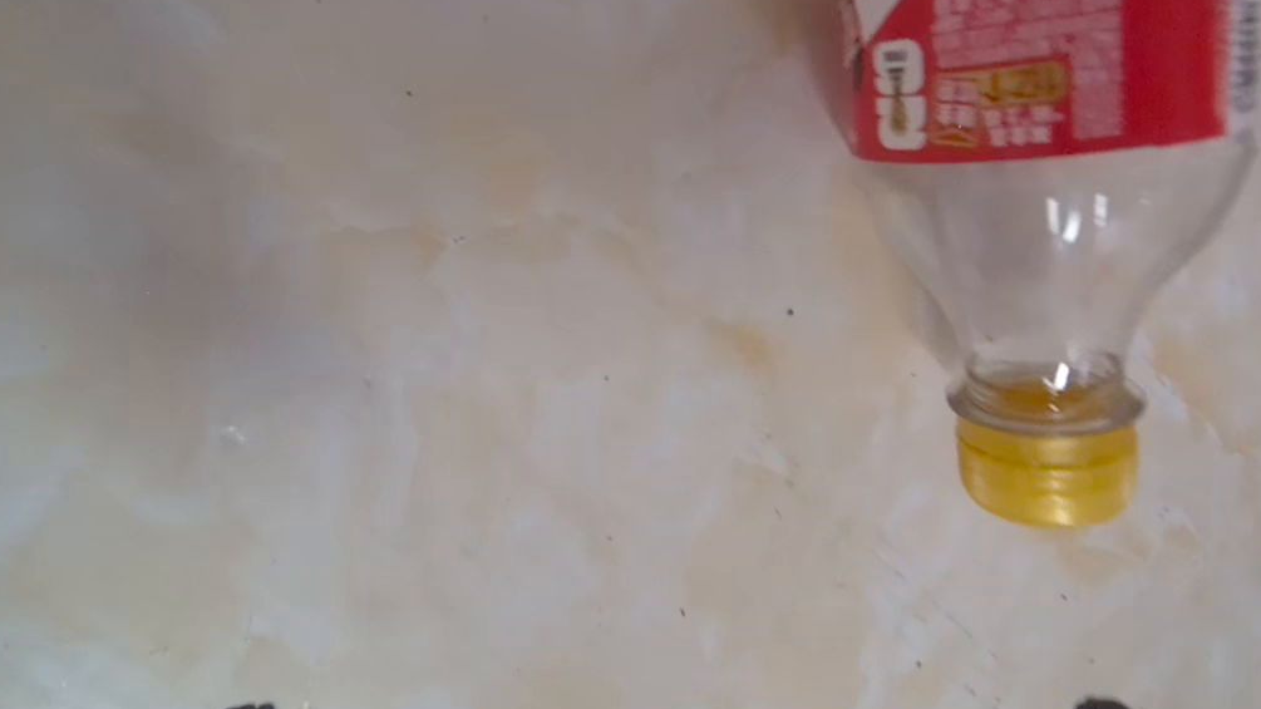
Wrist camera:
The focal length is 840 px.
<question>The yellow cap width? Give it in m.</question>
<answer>0.016 m</answer>
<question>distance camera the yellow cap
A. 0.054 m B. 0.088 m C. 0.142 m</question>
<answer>C</answer>
